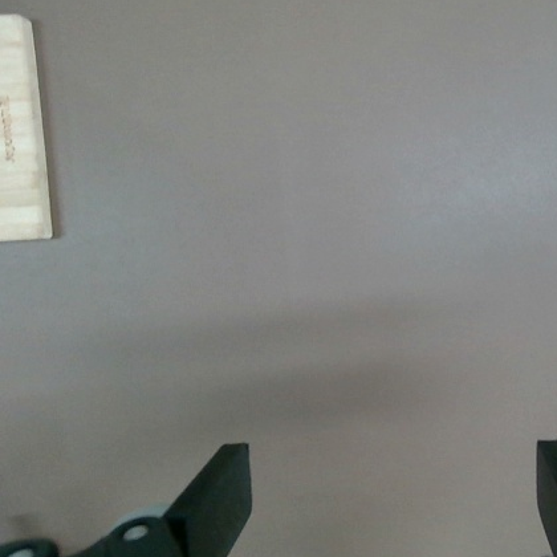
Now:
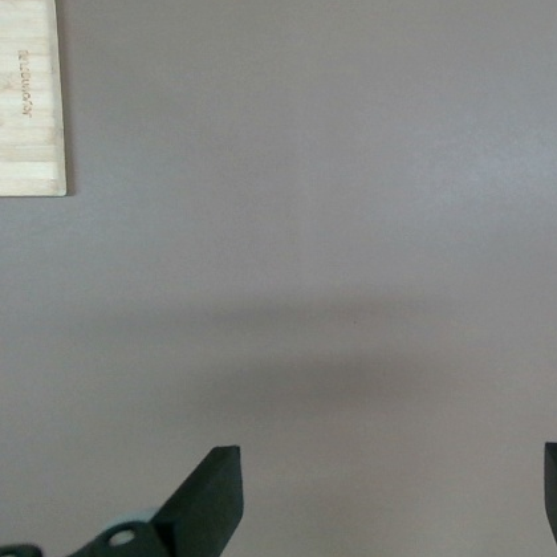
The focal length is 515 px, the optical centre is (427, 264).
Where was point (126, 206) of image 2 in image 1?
[113, 246]
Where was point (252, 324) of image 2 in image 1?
[245, 358]
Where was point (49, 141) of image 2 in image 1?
[33, 185]
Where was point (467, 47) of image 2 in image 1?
[447, 68]
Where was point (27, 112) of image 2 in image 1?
[9, 157]
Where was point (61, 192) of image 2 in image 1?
[47, 235]
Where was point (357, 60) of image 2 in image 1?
[337, 87]
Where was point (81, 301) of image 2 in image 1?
[72, 344]
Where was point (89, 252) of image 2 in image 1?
[78, 294]
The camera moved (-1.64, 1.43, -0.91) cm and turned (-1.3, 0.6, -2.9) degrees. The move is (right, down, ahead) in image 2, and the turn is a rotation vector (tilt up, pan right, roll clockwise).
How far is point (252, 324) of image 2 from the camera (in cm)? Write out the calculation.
Match in image 1: (245, 358)
Lens distortion: small
With the camera's turn undone = (245, 358) rotated by (1.3, -0.6, 2.9) degrees = (235, 337)
Disparity in x = 235 - 252 = -17 px
Pixels from centre = 235 - 427 = -192 px
Depth = (focal length · move right - pixels from centre · move ahead) / disparity = (515 · (-1.64) - (-192) · (-0.91)) / (-17) = (-844.6 - 174.72) / (-17) = -1019.32 / (-17) = 60.0 cm
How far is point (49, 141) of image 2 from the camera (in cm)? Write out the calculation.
Match in image 1: (33, 185)
Lens distortion: too large to triangulate
Depth by eye ≈ 56.0 cm
